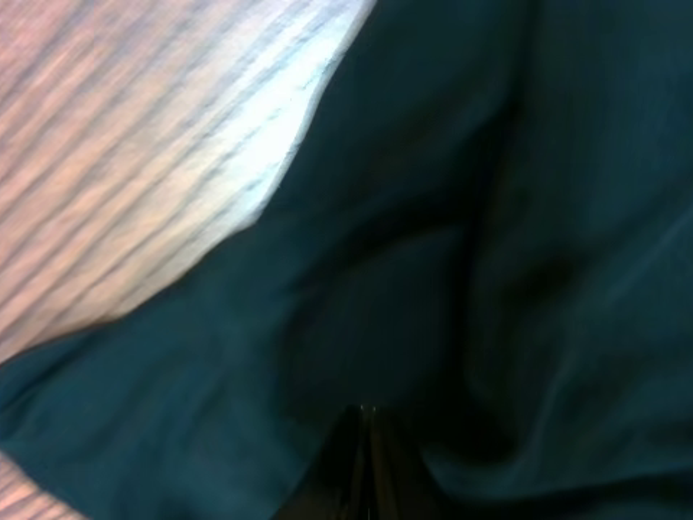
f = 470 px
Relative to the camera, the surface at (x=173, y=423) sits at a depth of 185 mm.
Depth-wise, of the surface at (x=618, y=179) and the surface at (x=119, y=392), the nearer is the surface at (x=618, y=179).
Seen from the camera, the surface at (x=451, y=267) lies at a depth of 163 mm.
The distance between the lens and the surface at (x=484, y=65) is 148 mm.
